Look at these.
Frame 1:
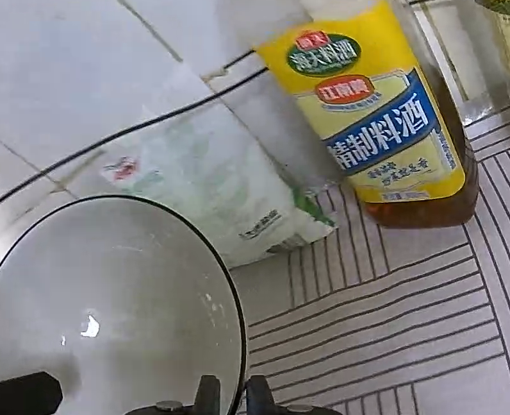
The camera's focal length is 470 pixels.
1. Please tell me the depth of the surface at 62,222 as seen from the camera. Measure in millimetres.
170 mm
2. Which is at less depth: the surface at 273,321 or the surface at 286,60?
the surface at 286,60
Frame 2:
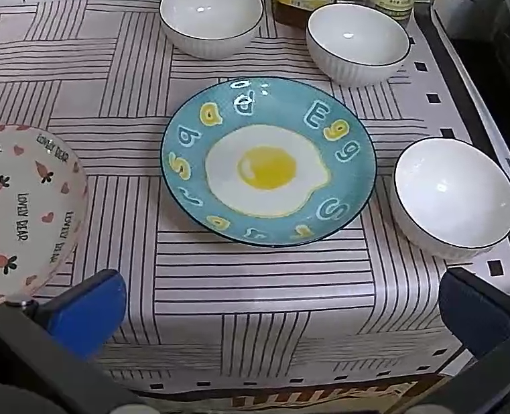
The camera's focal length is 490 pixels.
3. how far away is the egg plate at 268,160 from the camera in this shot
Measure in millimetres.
482 mm
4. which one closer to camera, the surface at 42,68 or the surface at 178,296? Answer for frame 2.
the surface at 178,296
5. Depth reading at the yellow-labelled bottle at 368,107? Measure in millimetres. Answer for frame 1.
233 mm
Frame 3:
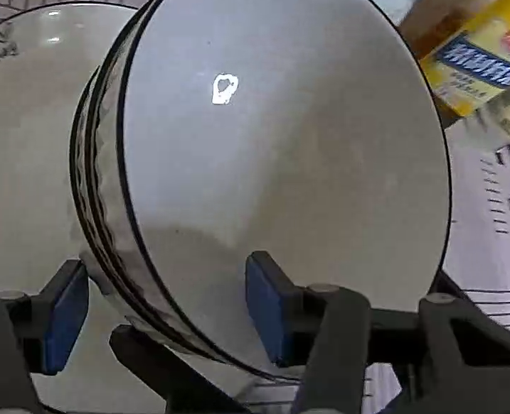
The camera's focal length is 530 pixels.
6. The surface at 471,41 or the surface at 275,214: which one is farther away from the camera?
the surface at 471,41
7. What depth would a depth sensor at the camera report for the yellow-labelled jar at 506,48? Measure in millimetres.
387 mm
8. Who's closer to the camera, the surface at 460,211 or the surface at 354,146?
the surface at 354,146
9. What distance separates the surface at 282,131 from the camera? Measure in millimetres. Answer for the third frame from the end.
338 mm
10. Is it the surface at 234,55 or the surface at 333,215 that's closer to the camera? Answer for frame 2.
the surface at 333,215
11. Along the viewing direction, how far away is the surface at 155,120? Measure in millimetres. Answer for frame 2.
506 mm
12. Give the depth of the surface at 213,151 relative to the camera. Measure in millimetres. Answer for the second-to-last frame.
482 mm
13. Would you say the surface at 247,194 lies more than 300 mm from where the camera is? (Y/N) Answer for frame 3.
N
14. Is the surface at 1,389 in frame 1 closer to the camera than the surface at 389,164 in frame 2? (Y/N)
Y
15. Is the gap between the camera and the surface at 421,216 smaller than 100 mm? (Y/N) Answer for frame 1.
N
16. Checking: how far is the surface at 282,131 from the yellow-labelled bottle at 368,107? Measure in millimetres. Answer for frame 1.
112 mm
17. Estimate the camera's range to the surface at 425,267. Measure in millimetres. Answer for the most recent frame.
168 mm
